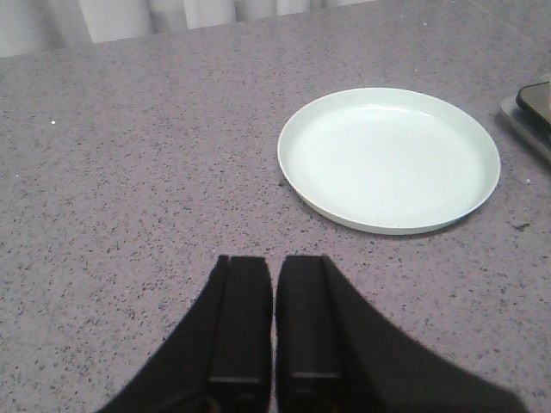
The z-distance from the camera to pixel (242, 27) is 60 cm.
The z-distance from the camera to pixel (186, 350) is 7 cm.
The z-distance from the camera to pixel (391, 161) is 38 cm.
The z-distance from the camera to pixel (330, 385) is 8 cm.
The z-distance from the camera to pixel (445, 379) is 6 cm.
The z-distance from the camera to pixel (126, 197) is 37 cm.
